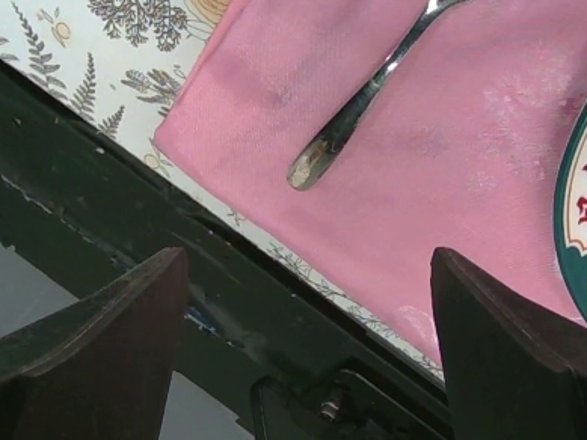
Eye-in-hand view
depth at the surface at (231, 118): 25 cm
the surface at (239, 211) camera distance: 28 cm
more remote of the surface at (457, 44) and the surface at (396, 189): the surface at (396, 189)
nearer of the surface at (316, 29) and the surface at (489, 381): the surface at (489, 381)
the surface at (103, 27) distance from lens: 26 cm
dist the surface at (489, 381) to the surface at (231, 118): 18 cm
